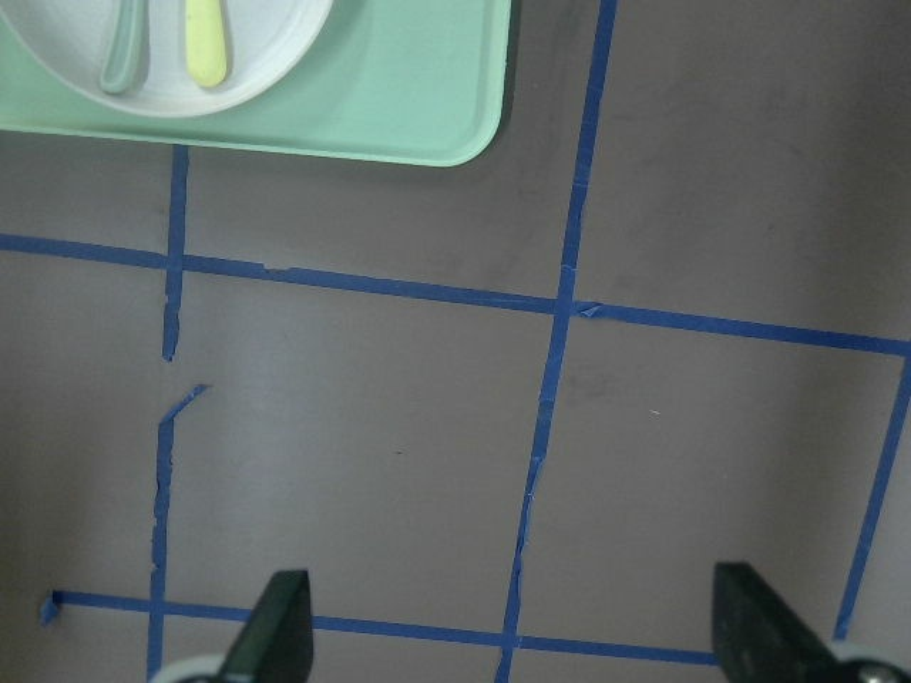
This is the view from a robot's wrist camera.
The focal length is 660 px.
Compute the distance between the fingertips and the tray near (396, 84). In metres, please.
0.312 m.
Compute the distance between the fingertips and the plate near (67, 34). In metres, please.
0.389 m.
